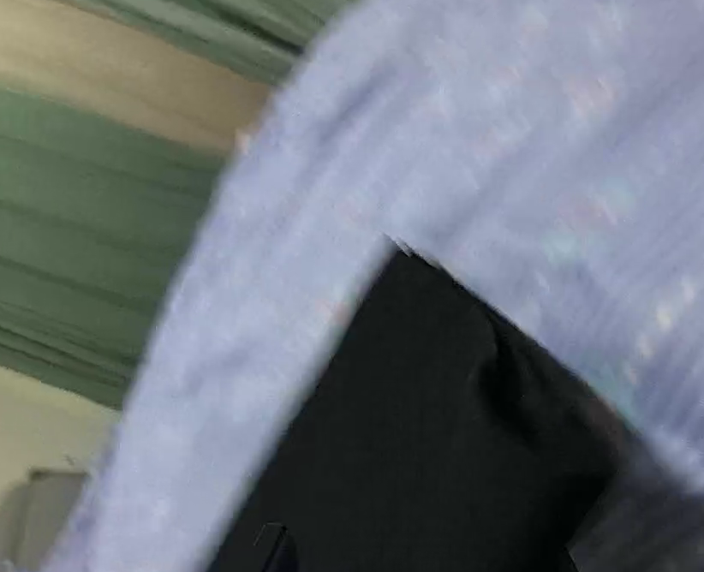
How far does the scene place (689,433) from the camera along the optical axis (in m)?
0.094

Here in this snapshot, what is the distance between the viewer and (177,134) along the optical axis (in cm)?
188.5

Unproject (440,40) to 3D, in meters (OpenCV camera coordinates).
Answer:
(0.062, -0.192, 0.375)

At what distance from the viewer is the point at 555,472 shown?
0.106m

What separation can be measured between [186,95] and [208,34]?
0.793 ft

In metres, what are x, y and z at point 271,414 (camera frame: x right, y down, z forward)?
(-0.046, 0.071, 0.290)

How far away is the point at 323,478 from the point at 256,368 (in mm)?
156

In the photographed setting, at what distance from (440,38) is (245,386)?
0.977ft

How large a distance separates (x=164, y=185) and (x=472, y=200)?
196.7 cm

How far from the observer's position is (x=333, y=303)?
0.289 meters

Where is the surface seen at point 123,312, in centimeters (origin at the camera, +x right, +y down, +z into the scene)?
(-101.2, 7.8, 220.5)

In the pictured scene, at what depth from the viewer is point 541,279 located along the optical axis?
16.0 cm

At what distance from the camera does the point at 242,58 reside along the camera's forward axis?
69.99 inches

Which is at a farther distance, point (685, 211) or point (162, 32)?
point (162, 32)

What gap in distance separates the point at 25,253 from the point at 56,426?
881mm

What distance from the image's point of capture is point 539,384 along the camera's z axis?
0.133 m

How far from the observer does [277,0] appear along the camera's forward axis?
5.492 ft

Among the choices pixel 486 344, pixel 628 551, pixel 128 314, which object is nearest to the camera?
pixel 628 551

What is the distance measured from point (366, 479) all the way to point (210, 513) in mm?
187

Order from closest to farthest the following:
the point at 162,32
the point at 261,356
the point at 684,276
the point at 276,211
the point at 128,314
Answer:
the point at 684,276 < the point at 261,356 < the point at 276,211 < the point at 162,32 < the point at 128,314

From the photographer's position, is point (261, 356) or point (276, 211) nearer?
point (261, 356)

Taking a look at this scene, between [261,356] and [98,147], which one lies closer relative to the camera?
[261,356]

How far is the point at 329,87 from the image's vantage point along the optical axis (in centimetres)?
65.2
